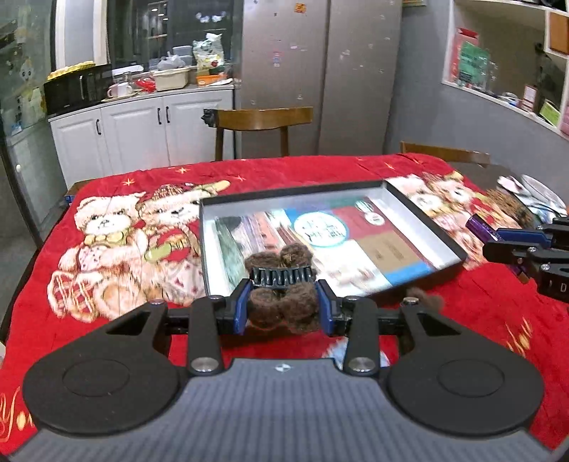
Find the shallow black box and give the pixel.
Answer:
(210, 256)

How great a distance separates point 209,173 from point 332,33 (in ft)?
3.769

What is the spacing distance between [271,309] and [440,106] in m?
1.471

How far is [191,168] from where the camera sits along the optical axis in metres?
0.538

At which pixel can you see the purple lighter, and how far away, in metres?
[478, 223], 0.190 metres

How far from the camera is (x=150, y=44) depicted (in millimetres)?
1537

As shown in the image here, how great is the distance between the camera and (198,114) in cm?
153.6

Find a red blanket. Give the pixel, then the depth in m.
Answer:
(106, 291), 0.262 m

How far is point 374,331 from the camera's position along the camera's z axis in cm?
7.8

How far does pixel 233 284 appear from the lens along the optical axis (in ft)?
0.944

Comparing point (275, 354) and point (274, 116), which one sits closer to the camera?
point (275, 354)

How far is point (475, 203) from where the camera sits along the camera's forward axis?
19.03 inches

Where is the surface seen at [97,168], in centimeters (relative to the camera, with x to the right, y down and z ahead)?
(-132.3, -39.2, 151.8)

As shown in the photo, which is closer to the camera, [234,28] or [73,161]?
[234,28]

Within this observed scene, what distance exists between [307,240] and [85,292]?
0.996 feet

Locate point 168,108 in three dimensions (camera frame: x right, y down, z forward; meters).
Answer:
(-0.736, -0.728, 1.452)

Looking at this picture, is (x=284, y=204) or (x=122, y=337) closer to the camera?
(x=122, y=337)

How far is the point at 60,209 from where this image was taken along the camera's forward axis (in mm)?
1492

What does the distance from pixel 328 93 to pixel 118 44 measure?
172.9 centimetres

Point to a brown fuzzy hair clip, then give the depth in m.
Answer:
(282, 302), 0.137 m

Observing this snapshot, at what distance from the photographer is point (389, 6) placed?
104.9 centimetres

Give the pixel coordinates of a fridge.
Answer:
(320, 71)
